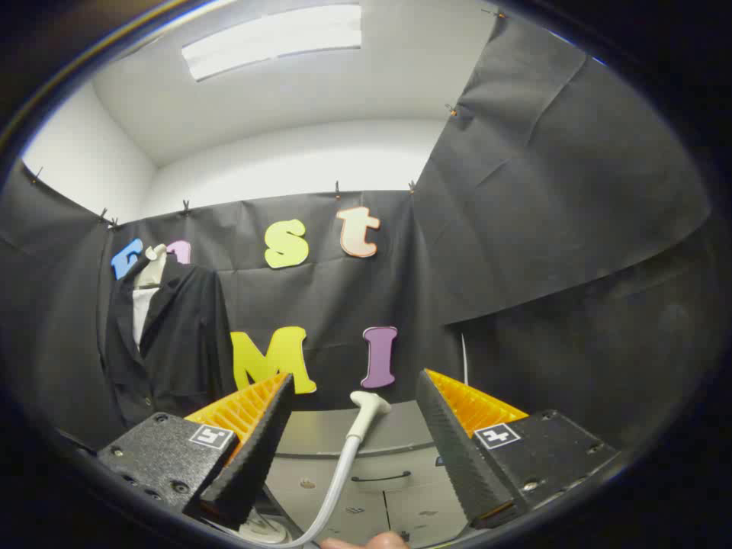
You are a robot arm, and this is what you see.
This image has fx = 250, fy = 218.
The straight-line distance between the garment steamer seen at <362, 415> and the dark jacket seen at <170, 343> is 0.49 m.
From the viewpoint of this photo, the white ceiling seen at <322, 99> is 1.58 m away.
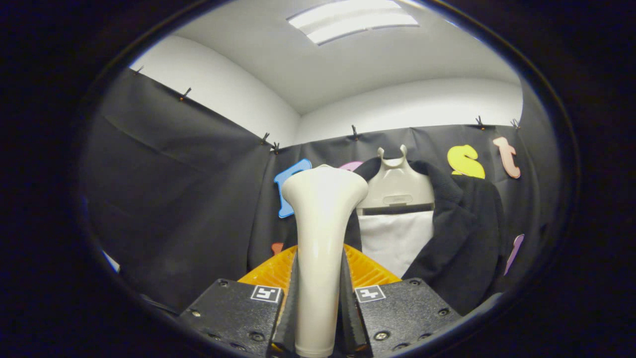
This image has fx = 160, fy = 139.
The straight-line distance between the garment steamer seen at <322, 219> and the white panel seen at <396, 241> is 0.13 m.
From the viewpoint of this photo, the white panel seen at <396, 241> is 0.18 m away.
